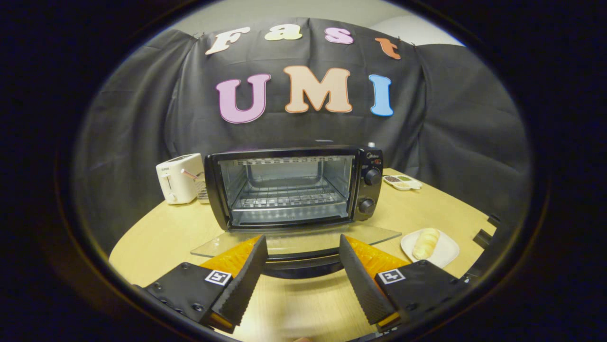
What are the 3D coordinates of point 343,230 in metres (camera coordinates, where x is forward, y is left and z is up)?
(0.330, -0.084, -0.140)

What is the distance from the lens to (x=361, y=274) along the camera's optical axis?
0.077 metres

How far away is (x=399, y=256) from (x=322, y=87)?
31.88 inches

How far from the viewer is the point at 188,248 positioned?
230mm

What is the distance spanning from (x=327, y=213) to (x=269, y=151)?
0.203 m

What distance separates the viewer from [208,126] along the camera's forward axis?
25.93 inches

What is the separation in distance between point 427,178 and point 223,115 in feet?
4.361

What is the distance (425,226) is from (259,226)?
1.366 ft

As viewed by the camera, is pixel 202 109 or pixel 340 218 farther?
pixel 202 109

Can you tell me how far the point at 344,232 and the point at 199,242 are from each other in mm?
333

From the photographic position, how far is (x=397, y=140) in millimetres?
804

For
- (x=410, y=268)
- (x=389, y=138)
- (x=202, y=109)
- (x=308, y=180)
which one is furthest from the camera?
(x=389, y=138)

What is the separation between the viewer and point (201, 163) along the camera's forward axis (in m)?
0.497

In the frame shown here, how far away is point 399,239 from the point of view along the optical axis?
10.97 inches

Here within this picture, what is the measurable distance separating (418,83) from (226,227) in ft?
4.278

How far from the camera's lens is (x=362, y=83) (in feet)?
2.126

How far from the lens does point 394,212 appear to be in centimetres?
39.2

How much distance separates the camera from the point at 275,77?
0.597m

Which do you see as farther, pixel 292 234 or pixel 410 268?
pixel 292 234

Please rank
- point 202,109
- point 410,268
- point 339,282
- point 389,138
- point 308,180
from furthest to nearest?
point 389,138 > point 202,109 > point 308,180 > point 339,282 > point 410,268

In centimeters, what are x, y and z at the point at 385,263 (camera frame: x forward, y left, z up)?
(8.3, -5.6, -7.0)

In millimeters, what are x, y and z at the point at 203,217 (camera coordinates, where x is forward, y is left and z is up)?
(353, 290, -129)

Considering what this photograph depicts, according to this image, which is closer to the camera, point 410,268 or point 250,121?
point 410,268
